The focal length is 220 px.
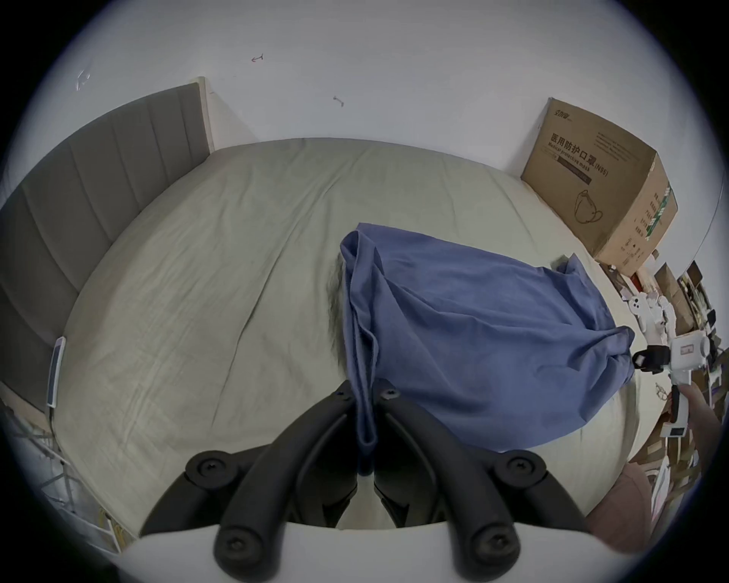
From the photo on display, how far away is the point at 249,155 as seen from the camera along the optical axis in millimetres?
591

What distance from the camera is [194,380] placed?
17.2 cm

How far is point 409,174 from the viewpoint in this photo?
0.53 meters

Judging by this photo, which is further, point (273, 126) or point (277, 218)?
point (273, 126)

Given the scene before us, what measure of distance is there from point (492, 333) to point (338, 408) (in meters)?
0.21

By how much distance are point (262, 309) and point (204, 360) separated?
9.2cm

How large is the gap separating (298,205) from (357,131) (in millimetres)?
618

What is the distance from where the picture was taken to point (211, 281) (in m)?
0.25

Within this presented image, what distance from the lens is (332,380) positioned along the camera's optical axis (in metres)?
0.20

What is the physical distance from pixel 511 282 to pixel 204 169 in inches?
36.54

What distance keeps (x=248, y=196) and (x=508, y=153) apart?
43.50 inches

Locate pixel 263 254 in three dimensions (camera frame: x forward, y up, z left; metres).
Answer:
(0.289, 0.055, 0.147)

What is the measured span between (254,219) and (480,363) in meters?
0.41

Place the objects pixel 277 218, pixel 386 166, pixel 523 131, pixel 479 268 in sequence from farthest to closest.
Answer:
pixel 523 131 > pixel 386 166 > pixel 277 218 > pixel 479 268

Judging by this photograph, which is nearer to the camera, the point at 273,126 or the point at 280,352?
the point at 280,352

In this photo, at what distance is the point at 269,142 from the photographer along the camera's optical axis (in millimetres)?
693

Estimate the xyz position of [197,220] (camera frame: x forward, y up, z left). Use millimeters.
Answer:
(338, 146, 340)

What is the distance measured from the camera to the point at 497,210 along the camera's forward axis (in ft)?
1.55

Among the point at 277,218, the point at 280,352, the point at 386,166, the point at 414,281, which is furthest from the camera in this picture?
the point at 386,166

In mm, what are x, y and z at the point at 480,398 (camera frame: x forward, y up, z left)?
(173, -102, -111)

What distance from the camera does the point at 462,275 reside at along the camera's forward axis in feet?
0.91

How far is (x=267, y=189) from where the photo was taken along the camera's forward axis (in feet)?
1.37

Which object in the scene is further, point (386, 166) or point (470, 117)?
point (470, 117)
